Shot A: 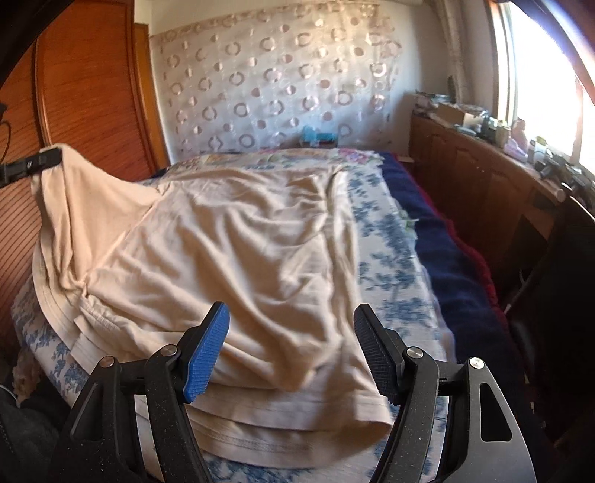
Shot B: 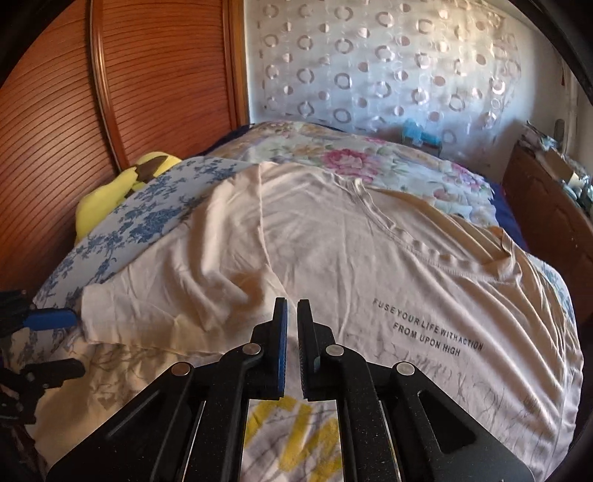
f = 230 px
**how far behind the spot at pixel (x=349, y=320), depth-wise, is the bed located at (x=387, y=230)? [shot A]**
0.09 metres.

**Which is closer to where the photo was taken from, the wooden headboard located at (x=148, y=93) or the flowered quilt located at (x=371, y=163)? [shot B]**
The wooden headboard.

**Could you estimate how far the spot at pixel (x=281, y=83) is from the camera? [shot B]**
1.65 metres.

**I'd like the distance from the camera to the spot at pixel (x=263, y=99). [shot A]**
1.75 metres.

